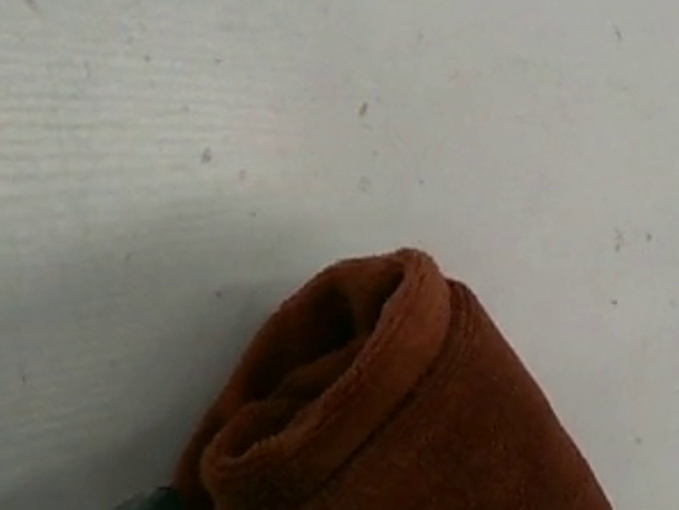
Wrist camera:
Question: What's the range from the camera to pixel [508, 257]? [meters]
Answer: 0.256m

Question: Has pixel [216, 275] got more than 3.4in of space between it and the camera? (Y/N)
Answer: Y

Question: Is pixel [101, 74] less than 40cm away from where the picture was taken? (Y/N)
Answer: Y

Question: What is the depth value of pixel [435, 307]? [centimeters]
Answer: 18.0cm

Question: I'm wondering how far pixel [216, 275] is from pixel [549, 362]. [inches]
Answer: 4.3in

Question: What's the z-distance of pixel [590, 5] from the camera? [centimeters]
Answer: 27.6cm

